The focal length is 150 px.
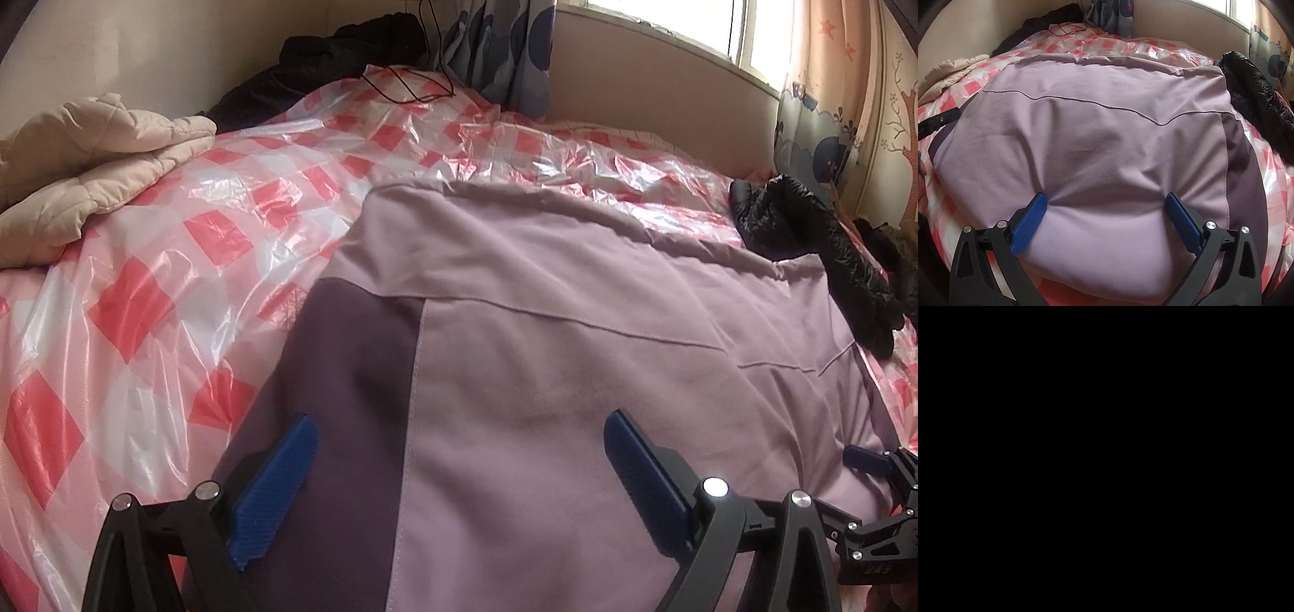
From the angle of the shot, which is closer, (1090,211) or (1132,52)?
(1090,211)

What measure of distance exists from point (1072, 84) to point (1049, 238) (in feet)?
0.547

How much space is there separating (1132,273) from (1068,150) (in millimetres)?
108

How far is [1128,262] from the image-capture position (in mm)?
77

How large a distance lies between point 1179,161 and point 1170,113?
0.054 m

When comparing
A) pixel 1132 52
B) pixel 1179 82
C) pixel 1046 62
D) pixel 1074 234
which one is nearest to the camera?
pixel 1074 234

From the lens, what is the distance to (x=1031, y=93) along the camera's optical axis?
0.508 feet

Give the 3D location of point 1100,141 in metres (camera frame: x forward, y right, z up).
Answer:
(0.120, -0.003, 0.010)

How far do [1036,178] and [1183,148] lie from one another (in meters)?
0.130

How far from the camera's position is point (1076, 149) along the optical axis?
120 mm

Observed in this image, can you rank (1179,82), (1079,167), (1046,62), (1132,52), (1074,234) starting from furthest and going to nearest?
(1132,52) > (1046,62) > (1179,82) > (1079,167) > (1074,234)

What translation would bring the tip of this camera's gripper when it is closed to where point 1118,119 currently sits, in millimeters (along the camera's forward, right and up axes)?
(1, 12, 69)

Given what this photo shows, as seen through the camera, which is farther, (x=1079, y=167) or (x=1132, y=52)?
(x=1132, y=52)

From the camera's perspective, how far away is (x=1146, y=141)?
12.5cm

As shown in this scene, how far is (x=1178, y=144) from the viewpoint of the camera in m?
0.119

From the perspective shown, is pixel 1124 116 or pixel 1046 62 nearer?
pixel 1124 116

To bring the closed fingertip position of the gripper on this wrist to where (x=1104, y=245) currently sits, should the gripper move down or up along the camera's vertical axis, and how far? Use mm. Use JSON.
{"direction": "down", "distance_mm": 27}

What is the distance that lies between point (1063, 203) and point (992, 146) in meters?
0.093

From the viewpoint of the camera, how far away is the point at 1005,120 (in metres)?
0.127

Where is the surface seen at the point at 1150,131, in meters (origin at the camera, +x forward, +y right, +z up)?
(0.129, 0.042, 0.021)

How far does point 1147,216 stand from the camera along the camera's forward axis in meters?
0.101

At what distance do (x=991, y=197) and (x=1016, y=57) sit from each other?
67.0 centimetres

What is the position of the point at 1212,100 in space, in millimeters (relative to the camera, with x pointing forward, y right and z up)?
(127, 128, 63)

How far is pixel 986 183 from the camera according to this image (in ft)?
0.323

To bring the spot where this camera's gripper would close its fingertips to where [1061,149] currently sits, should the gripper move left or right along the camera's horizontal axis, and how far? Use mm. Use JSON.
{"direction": "left", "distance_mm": 38}

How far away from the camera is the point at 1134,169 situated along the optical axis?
0.113m

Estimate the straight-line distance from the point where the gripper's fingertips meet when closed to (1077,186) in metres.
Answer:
0.032
